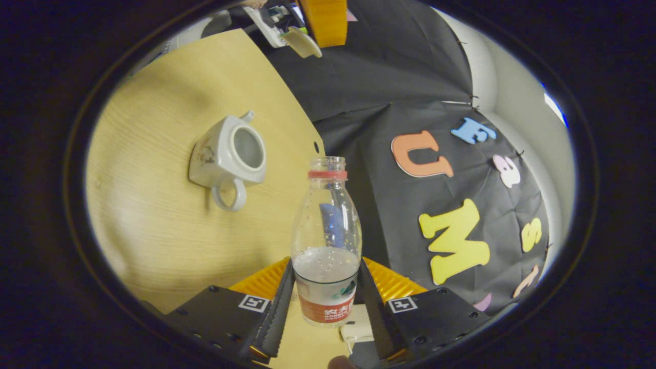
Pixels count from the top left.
How far back from the lens is the point at (334, 185)?
roughly 11.9 centimetres
depth from camera for the point at (299, 70)
roughly 74.3 centimetres
Tell me the distance from the viewpoint to the point at (371, 118).
roughly 96.4 centimetres
Is the distance from the camera to the point at (302, 302) smaller than the distance from the camera to the point at (218, 233)? True or false?
true
The point at (299, 70) and the point at (371, 118): distance?
roughly 58.5 centimetres
I need the depth offset of the point at (378, 228) relative to the point at (354, 221), please.
roughly 50.7 centimetres
